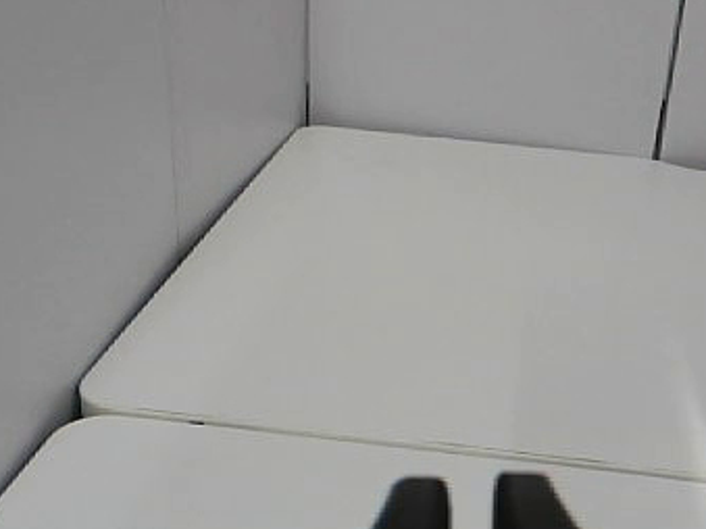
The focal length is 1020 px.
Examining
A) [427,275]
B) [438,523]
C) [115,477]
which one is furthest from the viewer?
[427,275]

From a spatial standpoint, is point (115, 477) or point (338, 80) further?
point (338, 80)

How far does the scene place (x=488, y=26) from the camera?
41.34 inches

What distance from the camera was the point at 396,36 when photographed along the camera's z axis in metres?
1.078

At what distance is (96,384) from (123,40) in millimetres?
210

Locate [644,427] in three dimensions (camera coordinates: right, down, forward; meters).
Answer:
(0.181, 0.102, 0.622)

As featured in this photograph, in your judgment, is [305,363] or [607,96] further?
[607,96]

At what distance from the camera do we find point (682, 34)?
3.309 ft

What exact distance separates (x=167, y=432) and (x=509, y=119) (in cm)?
60.9

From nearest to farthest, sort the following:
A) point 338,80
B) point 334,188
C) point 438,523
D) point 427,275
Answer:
point 438,523
point 427,275
point 334,188
point 338,80

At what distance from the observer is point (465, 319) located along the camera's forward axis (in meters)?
0.745

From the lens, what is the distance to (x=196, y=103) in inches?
31.28

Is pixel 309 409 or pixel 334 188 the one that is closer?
pixel 309 409

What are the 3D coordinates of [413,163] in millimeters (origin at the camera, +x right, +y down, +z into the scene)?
(62, -103, 1052)

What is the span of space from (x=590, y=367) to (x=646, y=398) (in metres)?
0.048

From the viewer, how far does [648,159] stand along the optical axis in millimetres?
1074

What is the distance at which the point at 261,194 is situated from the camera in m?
0.949

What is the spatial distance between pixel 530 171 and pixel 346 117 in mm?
217

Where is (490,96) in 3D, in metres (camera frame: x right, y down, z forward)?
(0.145, -0.178, 1.082)

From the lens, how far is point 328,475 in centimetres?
56.8

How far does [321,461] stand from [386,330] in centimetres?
16.4

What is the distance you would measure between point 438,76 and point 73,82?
0.557 metres

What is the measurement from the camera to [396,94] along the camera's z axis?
3.624ft
